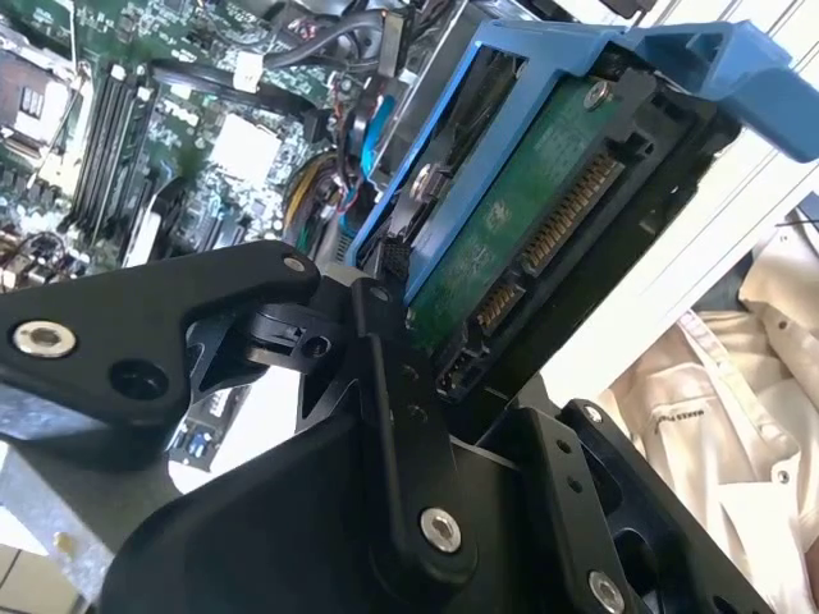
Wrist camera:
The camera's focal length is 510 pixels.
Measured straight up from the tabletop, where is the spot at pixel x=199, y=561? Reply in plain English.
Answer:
It's 0.380m up.
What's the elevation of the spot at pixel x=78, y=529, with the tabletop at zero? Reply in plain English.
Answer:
It's 0.375m up.
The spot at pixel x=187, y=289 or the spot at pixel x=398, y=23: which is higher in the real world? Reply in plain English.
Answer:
The spot at pixel x=187, y=289 is higher.
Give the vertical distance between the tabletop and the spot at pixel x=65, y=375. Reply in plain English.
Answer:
Its height is 0.363m.
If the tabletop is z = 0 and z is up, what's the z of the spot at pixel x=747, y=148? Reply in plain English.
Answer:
It's 0.000m up.
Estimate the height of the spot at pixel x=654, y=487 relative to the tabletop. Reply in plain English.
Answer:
It's 0.352m up.
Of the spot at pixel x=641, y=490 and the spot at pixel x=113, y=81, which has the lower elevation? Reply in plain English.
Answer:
The spot at pixel x=113, y=81 is lower.
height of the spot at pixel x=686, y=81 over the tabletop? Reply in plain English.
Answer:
Its height is 0.324m.
